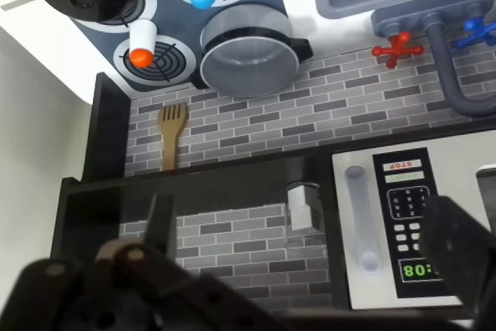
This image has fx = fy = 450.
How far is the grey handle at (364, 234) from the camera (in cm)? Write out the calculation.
True span ≈ 9.5 cm
Edges: (354, 166), (371, 273)
Span in pixels = √((371 - 354)² + (273 - 166)²) = 108 px
Depth = focal length × true span / span in pixels = 450 × 9.5 / 108 = 39.6 cm
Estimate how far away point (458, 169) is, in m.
0.41
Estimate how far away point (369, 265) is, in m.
0.39
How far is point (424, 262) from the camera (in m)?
0.38
